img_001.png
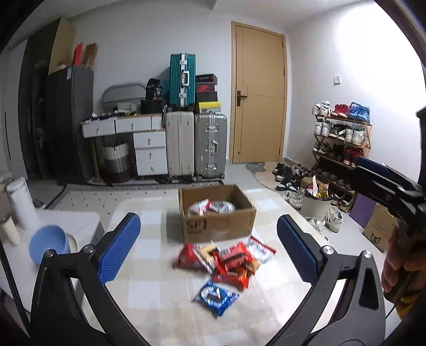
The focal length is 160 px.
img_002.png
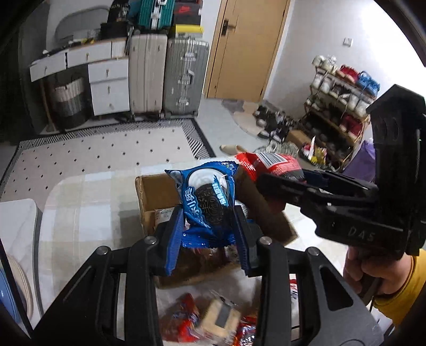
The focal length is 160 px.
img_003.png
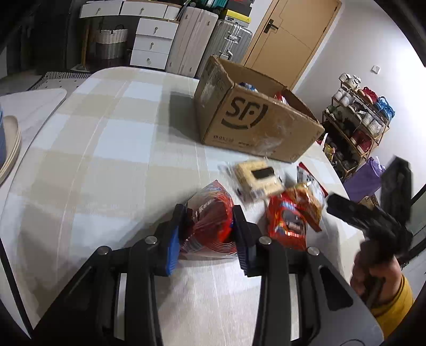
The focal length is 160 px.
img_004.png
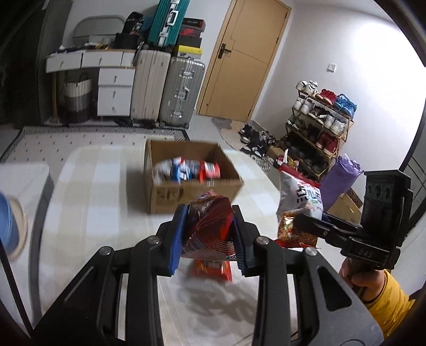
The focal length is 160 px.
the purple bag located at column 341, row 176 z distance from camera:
137 centimetres.
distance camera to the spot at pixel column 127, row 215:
35 centimetres.
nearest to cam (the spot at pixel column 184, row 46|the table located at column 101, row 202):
The table located at column 101, row 202.
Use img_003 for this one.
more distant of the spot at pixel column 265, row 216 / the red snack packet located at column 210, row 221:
The spot at pixel column 265, row 216.
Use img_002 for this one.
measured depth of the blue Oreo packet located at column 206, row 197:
12 centimetres.
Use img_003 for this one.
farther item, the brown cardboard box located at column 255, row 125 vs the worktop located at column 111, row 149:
The brown cardboard box.
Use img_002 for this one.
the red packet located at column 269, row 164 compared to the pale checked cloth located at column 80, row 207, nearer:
The red packet.
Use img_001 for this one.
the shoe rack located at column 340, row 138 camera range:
150 centimetres.
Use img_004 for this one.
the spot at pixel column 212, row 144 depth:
49 centimetres.
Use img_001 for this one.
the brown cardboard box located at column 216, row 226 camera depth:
52 centimetres.
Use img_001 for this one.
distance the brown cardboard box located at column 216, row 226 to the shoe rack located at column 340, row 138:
193 centimetres.
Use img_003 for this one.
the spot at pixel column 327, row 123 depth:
181 centimetres.
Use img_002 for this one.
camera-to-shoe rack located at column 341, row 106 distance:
133 centimetres.
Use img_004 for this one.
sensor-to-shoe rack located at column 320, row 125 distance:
170 centimetres.
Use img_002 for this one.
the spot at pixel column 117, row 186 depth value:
37 centimetres.
